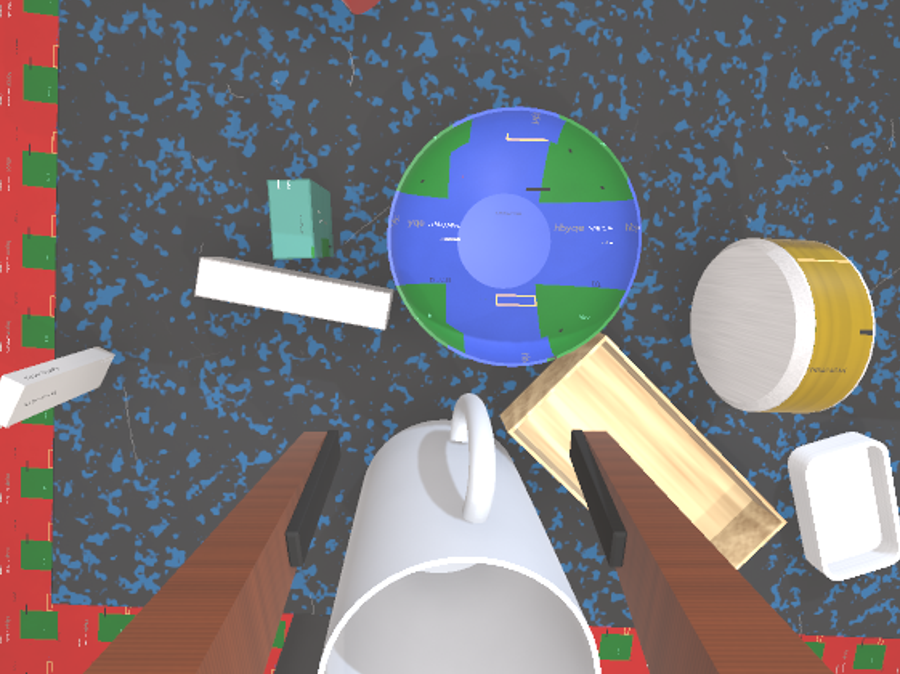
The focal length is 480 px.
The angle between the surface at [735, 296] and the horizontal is 90 deg.
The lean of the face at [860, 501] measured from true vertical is 90 deg.
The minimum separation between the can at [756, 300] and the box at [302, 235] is 20.4 centimetres.
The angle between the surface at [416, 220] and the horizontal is 41 deg.
